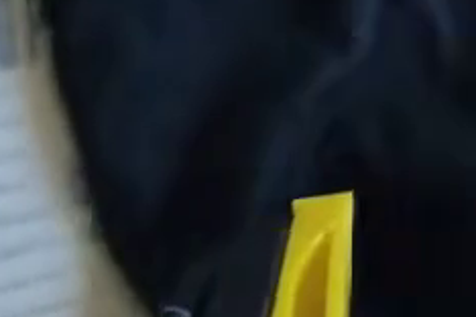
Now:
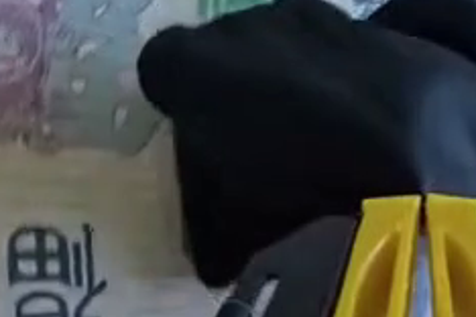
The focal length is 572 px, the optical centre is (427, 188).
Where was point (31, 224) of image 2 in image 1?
out of view
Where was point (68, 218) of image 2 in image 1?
out of view
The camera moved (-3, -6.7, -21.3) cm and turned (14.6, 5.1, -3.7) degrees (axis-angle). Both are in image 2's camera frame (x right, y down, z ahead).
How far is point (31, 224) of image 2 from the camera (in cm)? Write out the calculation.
Match in image 1: out of view, so can't triangulate
Depth by eye ≈ 33.1 cm
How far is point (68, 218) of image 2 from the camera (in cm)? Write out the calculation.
Match in image 1: out of view, so can't triangulate
Depth by eye ≈ 35.3 cm
